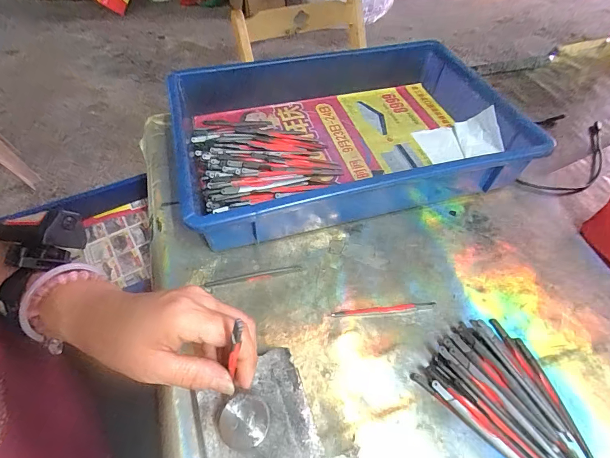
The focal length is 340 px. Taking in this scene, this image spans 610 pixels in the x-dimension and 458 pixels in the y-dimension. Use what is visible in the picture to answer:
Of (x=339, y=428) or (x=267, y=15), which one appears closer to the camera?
(x=339, y=428)

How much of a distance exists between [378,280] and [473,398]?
0.444 feet

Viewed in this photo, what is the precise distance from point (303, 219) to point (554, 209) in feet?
1.064

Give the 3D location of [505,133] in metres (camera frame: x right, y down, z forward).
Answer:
(0.272, -0.130, 0.460)

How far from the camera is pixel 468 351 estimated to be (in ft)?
1.012

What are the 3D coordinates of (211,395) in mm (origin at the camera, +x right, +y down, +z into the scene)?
(-73, 129, 262)

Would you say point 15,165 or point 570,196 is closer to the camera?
point 570,196

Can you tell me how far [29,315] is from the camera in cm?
25.0

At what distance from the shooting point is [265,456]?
23.9 cm

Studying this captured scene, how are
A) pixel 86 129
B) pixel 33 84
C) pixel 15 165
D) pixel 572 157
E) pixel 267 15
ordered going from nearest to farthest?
pixel 572 157 < pixel 267 15 < pixel 15 165 < pixel 86 129 < pixel 33 84

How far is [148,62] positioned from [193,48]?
0.265 m

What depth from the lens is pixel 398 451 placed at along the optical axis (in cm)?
27.4

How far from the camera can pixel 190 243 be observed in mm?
393

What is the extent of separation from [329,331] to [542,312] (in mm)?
219

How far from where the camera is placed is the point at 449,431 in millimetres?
279

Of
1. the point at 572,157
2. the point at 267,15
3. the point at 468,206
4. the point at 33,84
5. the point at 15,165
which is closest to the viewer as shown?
the point at 468,206

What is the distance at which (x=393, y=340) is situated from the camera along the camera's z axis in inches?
12.91

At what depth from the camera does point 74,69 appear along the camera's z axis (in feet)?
5.908

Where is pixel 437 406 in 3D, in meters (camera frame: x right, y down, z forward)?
(0.114, 0.152, 0.291)

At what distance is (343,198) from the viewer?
15.87 inches

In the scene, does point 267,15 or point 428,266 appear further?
point 267,15

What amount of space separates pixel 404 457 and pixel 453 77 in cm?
54.2

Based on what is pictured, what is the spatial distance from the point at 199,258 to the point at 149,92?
4.952ft
